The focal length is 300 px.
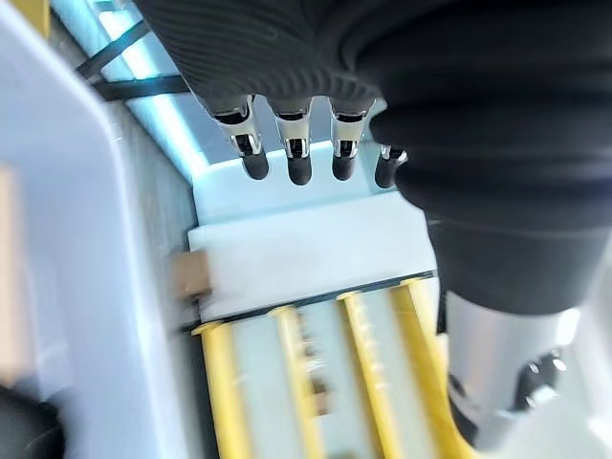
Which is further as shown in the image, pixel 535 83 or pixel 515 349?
pixel 515 349

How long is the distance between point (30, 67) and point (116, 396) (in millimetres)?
222

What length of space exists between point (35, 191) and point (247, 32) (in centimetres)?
24.4

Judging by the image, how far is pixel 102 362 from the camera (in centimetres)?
21.5

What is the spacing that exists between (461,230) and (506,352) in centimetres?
3.1

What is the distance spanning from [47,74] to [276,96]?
19.6 cm

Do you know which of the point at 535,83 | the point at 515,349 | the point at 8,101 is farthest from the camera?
the point at 8,101

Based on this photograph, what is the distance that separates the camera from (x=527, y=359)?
2.61 inches

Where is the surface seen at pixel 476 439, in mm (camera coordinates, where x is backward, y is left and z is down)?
(-83, -45, 53)

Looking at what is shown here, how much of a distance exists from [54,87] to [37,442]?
215 mm

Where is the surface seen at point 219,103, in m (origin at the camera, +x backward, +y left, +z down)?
(-0.104, 0.032, -0.050)

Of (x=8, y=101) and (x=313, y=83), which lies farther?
(x=8, y=101)

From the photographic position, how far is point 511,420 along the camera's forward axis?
75mm

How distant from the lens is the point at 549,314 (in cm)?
6.0

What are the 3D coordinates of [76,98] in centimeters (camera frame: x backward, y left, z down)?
(-21.2, 16.7, -10.5)

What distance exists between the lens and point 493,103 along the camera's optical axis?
0.047 m

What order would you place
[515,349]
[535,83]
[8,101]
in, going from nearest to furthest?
1. [535,83]
2. [515,349]
3. [8,101]

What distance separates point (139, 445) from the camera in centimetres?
21.2

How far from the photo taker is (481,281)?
0.064 m

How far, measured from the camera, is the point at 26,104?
0.196m

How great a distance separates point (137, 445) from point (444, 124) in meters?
0.270

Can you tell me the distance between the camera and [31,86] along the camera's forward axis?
0.189 m

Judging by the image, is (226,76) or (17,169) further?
(17,169)
